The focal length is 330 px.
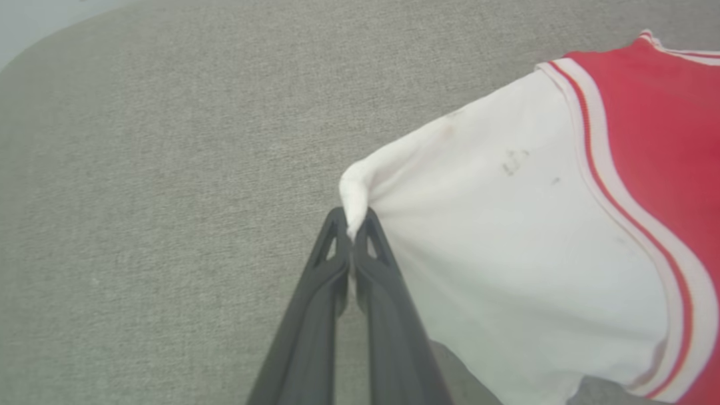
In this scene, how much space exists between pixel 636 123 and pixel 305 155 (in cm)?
18.2

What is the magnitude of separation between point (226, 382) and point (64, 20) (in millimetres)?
573

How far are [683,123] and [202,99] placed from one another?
0.940ft

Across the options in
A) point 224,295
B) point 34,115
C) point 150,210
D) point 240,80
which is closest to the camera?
point 224,295

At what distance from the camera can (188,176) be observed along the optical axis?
19.5 cm

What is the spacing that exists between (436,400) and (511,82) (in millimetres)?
187

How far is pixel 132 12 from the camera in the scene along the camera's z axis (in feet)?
0.959

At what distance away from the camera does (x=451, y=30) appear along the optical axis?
212 mm

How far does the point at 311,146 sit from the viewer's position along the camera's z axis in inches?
7.49

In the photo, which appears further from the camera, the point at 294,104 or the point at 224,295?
the point at 294,104

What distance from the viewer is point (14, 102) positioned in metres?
0.264

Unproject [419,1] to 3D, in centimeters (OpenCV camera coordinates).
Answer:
(4.3, -14.6, 22.9)

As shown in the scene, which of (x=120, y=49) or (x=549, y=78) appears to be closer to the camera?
(x=549, y=78)

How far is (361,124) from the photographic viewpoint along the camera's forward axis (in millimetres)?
191

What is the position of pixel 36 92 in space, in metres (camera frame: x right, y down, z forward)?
(-0.275, -0.094, 0.262)

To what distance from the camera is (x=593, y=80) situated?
6.93 inches

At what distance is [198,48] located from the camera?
244mm

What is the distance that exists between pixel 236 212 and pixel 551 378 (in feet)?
0.564

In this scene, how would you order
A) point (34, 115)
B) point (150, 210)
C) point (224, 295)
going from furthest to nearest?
1. point (34, 115)
2. point (150, 210)
3. point (224, 295)

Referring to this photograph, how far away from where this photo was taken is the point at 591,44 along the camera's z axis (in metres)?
0.192

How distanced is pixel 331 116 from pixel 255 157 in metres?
0.051

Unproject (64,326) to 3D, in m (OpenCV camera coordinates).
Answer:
(-0.162, 0.068, 0.174)
